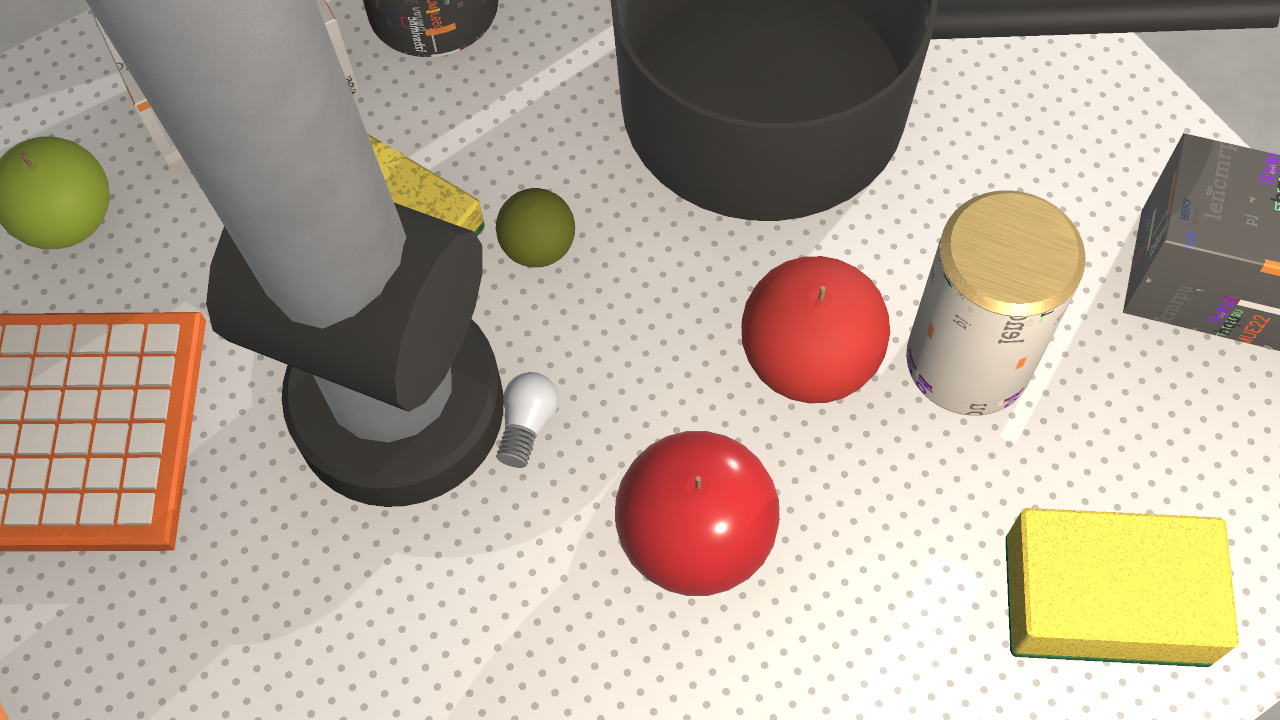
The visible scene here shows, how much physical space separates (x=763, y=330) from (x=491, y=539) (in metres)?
0.17

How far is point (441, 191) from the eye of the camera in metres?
0.82

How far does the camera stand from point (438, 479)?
2.477ft

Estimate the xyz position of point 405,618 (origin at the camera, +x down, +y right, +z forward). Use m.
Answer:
(0.128, -0.116, 0.751)

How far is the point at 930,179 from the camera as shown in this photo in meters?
0.85

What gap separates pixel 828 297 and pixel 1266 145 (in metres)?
1.42

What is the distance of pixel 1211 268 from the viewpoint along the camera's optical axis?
752mm

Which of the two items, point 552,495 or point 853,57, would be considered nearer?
point 552,495

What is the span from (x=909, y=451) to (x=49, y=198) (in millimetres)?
469

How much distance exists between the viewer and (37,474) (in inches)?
30.28

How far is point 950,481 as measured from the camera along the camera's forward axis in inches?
30.52

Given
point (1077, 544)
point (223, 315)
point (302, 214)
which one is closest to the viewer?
point (302, 214)

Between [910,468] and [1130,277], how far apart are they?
16.5 centimetres

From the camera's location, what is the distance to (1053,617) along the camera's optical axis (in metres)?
0.70

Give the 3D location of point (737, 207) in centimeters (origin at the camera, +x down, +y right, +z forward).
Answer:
(-8.4, 5.3, 83.3)

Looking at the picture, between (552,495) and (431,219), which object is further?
(552,495)

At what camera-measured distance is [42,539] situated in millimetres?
757
